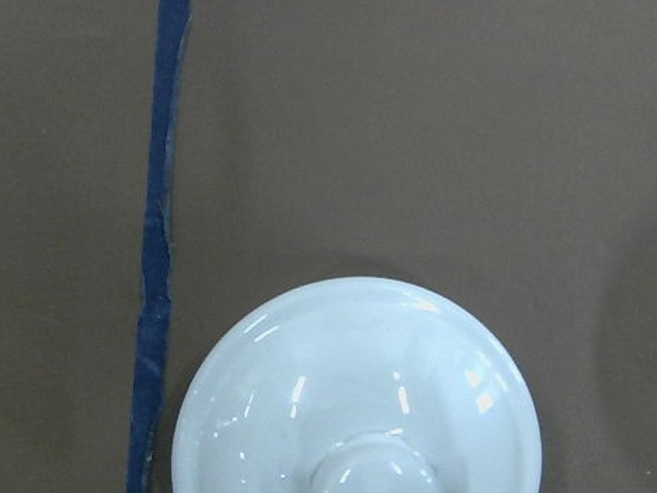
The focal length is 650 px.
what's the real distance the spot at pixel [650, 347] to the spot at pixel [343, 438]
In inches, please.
4.1 inches
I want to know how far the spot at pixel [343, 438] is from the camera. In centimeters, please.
18.2 centimeters
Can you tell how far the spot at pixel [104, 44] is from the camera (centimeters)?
19.4 centimeters
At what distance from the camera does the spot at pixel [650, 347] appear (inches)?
8.2 inches
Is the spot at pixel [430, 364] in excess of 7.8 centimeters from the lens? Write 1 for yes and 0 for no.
1
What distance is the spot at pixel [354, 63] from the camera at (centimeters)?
20.0 centimeters
